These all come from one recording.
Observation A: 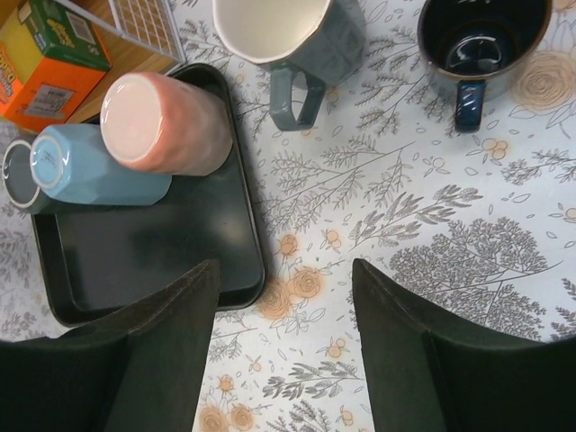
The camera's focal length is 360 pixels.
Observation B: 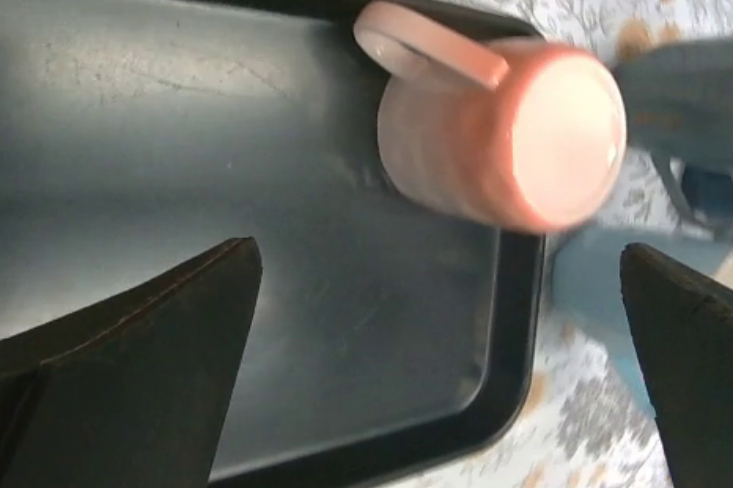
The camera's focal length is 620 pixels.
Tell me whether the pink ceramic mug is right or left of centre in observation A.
left
